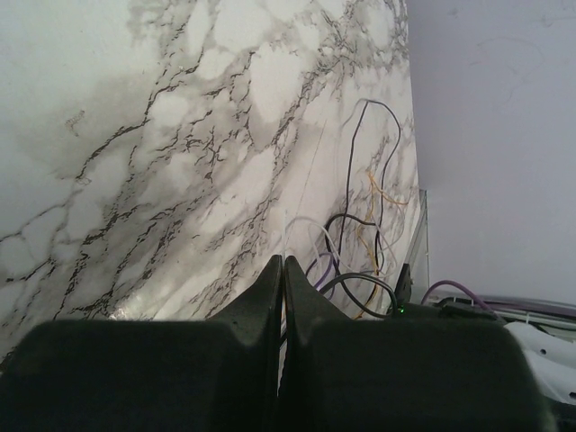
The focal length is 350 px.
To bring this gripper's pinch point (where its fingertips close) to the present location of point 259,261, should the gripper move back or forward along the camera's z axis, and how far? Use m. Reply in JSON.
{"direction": "forward", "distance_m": 0.061}

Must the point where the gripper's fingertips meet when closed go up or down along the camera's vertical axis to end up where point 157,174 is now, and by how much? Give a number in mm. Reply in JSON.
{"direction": "up", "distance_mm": 35}

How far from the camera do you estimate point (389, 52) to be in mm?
432

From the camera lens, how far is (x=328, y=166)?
289mm

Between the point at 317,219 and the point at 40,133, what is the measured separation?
0.199 metres

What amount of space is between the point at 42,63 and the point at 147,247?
71 mm

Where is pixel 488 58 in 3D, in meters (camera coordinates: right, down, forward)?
(0.316, -0.251, 0.550)

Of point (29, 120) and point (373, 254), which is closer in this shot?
point (29, 120)

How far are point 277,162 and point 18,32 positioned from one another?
143mm

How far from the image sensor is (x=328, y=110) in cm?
28.4

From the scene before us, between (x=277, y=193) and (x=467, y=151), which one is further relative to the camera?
(x=467, y=151)

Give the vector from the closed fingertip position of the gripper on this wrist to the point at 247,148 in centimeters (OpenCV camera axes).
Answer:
(-1.6, -5.6, 4.6)

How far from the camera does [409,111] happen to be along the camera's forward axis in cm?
54.2

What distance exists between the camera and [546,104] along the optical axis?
0.550 m

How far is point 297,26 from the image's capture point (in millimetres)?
236

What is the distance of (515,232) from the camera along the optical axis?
68.3 cm

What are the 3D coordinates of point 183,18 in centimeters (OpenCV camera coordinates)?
(-4.5, -8.6, 15.1)

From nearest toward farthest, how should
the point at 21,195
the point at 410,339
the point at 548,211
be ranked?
the point at 410,339
the point at 21,195
the point at 548,211

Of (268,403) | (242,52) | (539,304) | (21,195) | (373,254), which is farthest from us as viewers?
(539,304)

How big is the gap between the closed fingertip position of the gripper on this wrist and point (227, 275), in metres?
0.045

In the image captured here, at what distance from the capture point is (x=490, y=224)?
2.283 ft

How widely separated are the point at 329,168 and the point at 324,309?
0.216m

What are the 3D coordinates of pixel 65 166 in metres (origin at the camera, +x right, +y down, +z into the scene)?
(-0.071, -0.016, 0.112)

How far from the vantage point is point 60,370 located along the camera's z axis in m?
0.031

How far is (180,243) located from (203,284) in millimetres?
26

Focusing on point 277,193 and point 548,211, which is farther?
point 548,211

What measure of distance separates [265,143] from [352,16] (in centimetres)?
19.2
